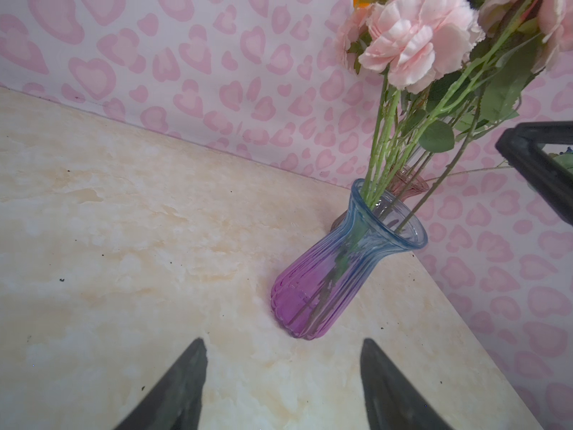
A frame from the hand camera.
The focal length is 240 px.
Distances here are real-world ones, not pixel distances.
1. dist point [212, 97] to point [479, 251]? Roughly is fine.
Roughly 813 millimetres.
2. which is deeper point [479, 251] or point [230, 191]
It would be point [479, 251].
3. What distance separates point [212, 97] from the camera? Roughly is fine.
Depth: 556 millimetres.
